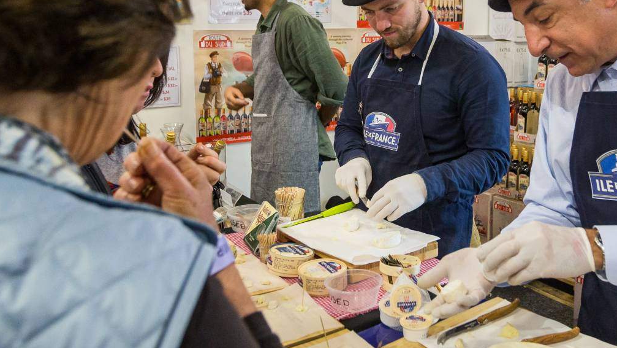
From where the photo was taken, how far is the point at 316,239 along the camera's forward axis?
2163 millimetres

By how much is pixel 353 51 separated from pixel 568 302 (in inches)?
102

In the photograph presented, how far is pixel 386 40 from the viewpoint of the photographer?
2.69 meters

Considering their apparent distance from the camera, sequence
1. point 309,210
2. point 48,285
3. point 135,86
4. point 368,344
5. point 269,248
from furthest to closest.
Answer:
point 309,210 > point 269,248 > point 368,344 > point 135,86 > point 48,285

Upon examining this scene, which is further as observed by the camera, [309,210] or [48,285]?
[309,210]

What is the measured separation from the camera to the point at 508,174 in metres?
4.82

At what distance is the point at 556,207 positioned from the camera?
6.13 feet

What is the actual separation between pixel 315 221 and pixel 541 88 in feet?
11.0

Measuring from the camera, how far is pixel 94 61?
0.69 meters

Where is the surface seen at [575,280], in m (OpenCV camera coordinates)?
(1.83, 0.73, 3.95)

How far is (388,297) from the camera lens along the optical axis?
1.64 meters

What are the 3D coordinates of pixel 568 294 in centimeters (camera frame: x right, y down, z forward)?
(205, 94, 453)

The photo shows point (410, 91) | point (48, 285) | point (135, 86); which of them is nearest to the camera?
point (48, 285)

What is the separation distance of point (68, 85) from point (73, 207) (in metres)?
0.15

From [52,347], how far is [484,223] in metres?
4.83

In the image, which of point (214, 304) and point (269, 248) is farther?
point (269, 248)

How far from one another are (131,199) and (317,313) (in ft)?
2.48

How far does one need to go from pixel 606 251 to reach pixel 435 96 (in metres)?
1.26

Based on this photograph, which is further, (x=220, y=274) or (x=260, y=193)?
(x=260, y=193)

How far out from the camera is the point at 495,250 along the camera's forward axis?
1.52m

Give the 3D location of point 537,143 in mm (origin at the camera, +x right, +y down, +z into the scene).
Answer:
(760, -98, 1891)

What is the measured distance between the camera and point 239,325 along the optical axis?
2.28ft

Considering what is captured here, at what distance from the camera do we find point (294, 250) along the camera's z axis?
2050 millimetres
